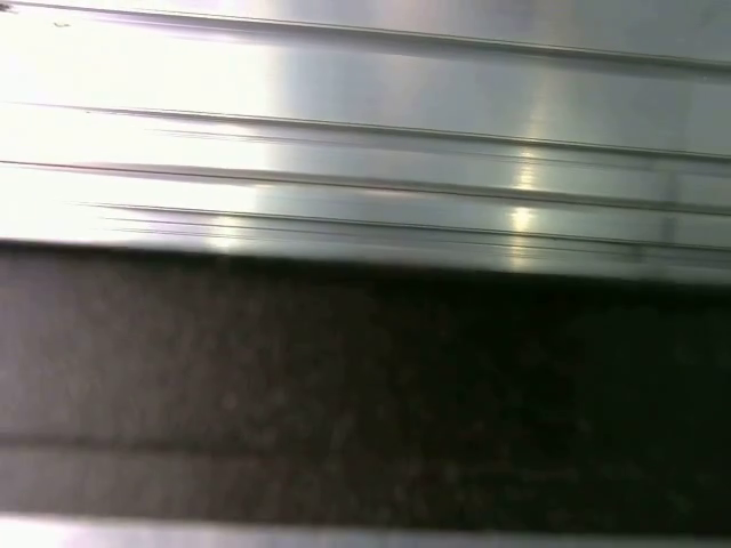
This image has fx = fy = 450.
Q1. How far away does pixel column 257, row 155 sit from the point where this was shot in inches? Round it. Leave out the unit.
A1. 8

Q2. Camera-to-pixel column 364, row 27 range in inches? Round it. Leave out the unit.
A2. 7

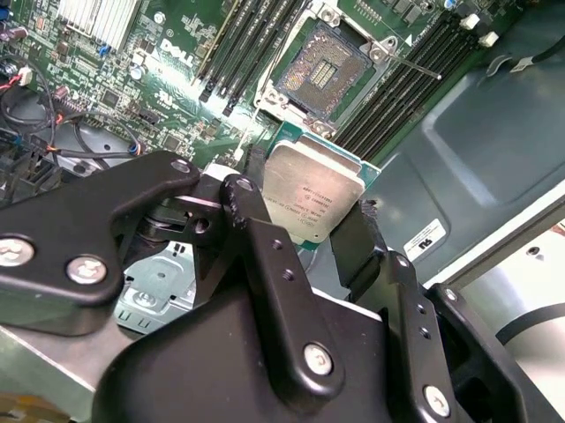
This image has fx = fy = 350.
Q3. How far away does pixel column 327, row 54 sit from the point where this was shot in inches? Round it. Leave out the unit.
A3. 10

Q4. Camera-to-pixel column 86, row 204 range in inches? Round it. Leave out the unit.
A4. 3

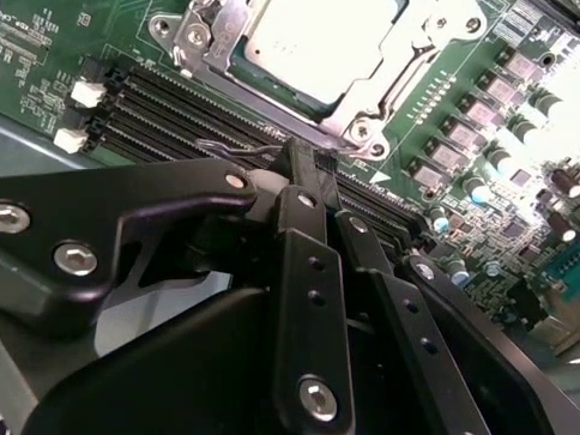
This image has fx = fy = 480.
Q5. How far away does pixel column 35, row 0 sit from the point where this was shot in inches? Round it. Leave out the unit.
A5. 6

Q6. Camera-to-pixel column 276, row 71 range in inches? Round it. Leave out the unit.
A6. 6

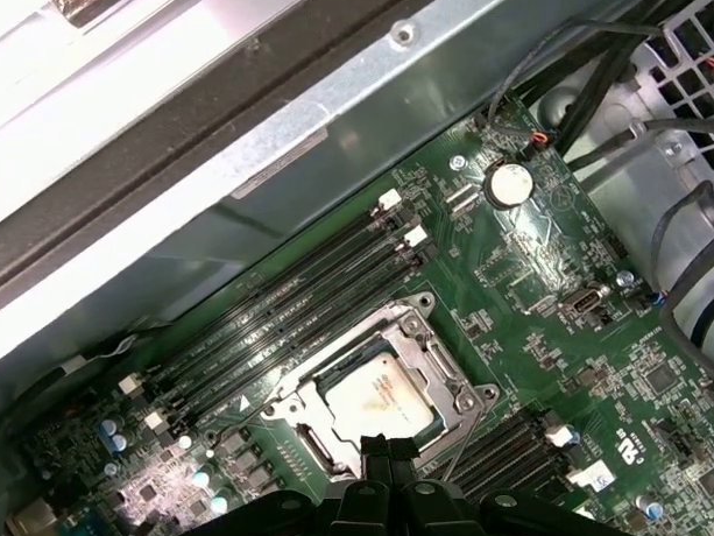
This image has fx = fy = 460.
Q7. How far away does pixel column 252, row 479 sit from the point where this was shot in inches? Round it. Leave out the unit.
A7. 9

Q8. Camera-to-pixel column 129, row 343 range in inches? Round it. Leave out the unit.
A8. 8

